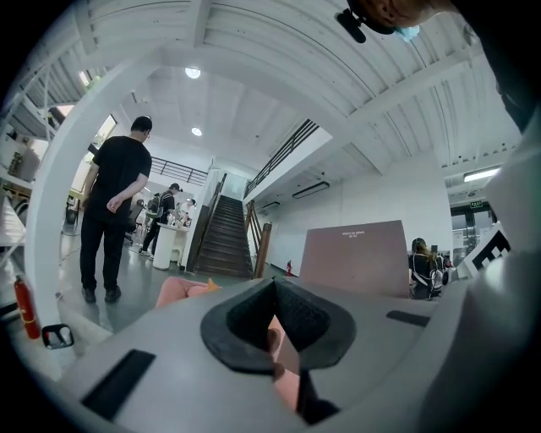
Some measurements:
Estimate the true distance between the spot at (292,126) and the spot at (318,167). Measure in cm.
Answer:
322 centimetres
What depth does the camera see the spot at (279,111) at? Measure in cm.
Answer:
400 centimetres
How far is the spot at (292,126) from where the picture was taken? Measure in cm.
Answer:
454 centimetres
Taking depth into account, what's the distance between the spot at (279,111) and the spot at (242,200)? Measure in cm.
Answer:
461 centimetres
I'd like the distance from the camera to the spot at (309,214). Measure in cm.
Answer:
361 centimetres
How far from the camera would you say the spot at (298,239) is? Measure in cm.
Answer:
377 centimetres
Depth estimate for the spot at (242,200), please. Measure in cm.
Answer:
689 centimetres
The spot at (201,108) and the spot at (309,214): distance? Measure in cm.
Answer:
589 centimetres
